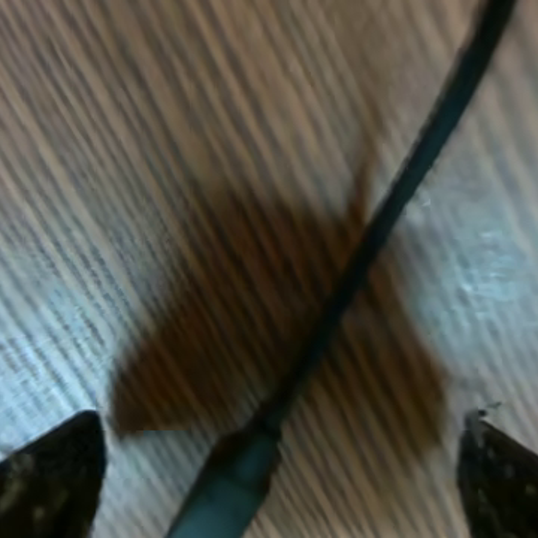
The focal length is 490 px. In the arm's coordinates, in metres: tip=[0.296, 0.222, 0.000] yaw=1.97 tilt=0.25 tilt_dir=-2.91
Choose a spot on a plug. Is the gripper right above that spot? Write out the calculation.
Plug: at (230, 481)
Spot straight below the gripper: (282, 424)
Error right in the picture ≈ -0.011 m
Error up in the picture ≈ -0.010 m
Picture right, in the arm's axes = (cos(yaw), sin(yaw)) = (cos(1.97), sin(1.97)) = (-0.389, 0.921)
Picture up, in the arm's axes = (-sin(yaw), cos(yaw)) = (-0.921, -0.389)
Move = error right × picture right + error up × picture up = -0.011 × (-0.389, 0.921) + (-0.010) × (-0.921, -0.389) = (0.013, -0.006) m
Target = tip + move = (0.296, 0.222) + (0.013, -0.006) = (0.309, 0.216) m
Distance to move = √(0.013² + (-0.006)²) = 0.014 m
Lined up (within 0.02 m)? 0.014 < 0.02, so yes
